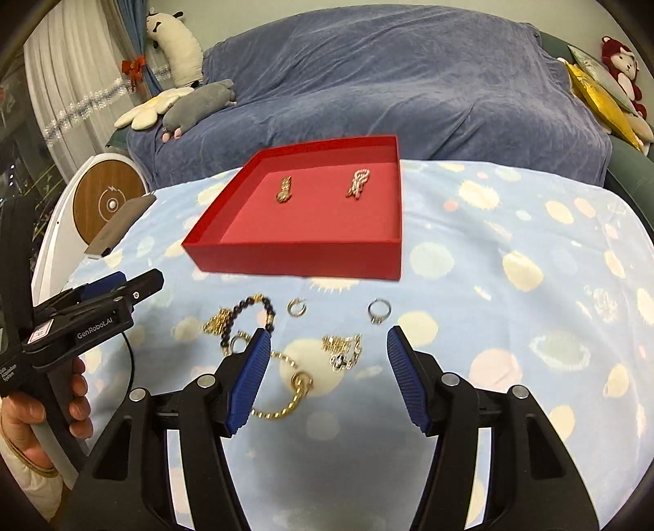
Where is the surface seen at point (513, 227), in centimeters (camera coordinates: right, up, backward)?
(22.7, 4.6, -24.5)

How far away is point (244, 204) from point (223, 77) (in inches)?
54.82

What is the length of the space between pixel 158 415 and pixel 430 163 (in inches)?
17.36

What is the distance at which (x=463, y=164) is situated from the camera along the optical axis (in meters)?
0.355

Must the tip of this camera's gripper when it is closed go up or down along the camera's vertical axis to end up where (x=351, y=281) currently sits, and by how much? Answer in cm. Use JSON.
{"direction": "up", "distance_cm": 2.1}

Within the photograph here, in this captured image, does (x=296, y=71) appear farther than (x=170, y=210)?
Yes

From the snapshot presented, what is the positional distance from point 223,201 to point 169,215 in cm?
18.8

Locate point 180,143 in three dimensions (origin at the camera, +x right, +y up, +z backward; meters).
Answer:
(-0.676, 0.561, -0.919)

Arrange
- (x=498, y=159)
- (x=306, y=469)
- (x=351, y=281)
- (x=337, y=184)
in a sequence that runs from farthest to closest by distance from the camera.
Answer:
(x=498, y=159) > (x=337, y=184) > (x=351, y=281) > (x=306, y=469)

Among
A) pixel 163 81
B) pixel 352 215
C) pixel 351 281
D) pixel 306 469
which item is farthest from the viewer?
pixel 163 81

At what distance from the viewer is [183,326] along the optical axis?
23.9cm

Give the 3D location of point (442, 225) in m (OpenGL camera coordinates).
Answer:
(0.132, 0.046, -0.267)

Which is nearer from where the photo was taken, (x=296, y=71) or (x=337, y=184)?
(x=337, y=184)

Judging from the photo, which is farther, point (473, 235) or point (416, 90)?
point (416, 90)

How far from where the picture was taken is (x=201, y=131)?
35.31 inches

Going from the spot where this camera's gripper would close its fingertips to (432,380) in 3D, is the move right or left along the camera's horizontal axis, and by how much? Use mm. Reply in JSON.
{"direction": "right", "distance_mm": 35}

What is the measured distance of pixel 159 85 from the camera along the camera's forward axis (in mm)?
1134

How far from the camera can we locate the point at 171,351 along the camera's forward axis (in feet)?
0.718

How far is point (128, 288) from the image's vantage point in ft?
0.451

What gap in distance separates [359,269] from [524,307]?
0.165 meters

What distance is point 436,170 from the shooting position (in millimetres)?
348

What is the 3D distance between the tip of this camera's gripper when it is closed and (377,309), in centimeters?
9.7

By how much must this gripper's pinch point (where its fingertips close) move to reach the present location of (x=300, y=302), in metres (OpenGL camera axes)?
(-0.027, 0.001, -0.106)

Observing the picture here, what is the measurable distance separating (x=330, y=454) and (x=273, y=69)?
1.492 m

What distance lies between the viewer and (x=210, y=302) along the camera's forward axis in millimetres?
256

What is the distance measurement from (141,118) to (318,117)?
995 millimetres

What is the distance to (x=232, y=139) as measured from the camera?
0.848 m
